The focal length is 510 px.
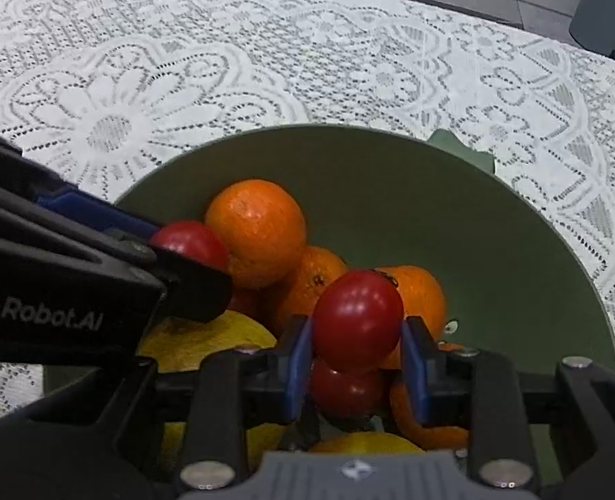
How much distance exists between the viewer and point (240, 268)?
0.199 m

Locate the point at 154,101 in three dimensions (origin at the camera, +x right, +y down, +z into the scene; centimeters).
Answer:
(-11.2, -10.4, 34.3)

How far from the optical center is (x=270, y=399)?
0.324 ft

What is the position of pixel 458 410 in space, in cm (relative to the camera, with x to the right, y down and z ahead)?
(3.0, 3.3, 9.8)

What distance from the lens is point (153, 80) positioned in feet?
1.173

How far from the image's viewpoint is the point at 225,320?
18.6cm

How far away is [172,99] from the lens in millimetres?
346

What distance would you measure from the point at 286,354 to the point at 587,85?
441mm

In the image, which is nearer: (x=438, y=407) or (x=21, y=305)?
(x=21, y=305)

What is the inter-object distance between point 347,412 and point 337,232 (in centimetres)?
8.7

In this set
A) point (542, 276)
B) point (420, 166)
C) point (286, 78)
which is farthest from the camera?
point (286, 78)

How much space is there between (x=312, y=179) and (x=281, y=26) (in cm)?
25.5

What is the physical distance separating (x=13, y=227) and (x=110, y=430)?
37 millimetres

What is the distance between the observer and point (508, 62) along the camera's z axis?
41.9 cm

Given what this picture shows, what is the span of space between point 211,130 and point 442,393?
0.890 feet

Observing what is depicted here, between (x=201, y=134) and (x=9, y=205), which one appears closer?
(x=9, y=205)

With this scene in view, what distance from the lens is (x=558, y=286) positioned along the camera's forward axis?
0.188 metres

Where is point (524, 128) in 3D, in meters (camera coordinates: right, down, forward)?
(0.168, -0.094, 0.362)

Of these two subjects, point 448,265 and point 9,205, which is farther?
point 448,265

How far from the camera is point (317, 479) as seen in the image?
0.190 ft

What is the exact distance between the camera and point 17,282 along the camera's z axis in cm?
6.8

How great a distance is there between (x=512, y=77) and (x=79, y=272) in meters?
0.422

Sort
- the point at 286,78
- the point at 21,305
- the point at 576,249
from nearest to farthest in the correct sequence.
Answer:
the point at 21,305
the point at 576,249
the point at 286,78
